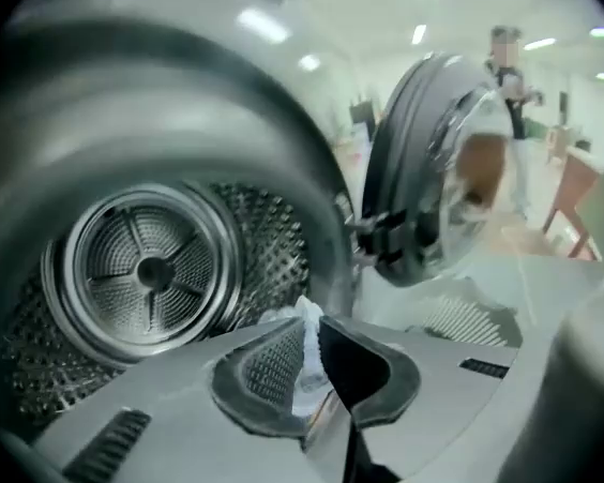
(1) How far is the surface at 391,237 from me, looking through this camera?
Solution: 19.7 cm
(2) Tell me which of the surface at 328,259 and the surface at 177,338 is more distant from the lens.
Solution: the surface at 177,338
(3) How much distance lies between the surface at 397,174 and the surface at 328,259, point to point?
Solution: 14.9 cm
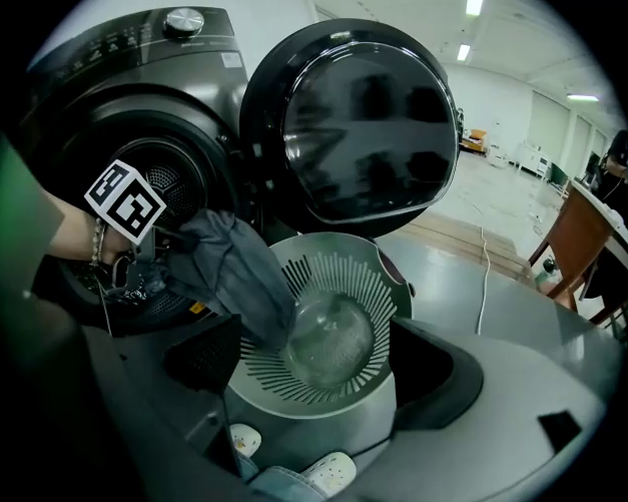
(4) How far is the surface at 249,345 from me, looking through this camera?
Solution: 30.9 cm
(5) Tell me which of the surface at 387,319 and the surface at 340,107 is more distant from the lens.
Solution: the surface at 387,319
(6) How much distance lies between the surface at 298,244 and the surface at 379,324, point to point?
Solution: 28.7 cm
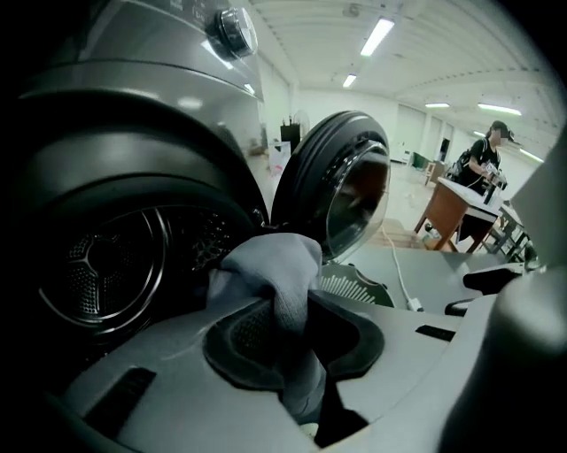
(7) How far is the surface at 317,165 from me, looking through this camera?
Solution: 19.8 cm
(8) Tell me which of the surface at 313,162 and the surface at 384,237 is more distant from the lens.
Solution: the surface at 384,237
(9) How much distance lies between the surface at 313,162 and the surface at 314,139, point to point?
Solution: 3.9 cm
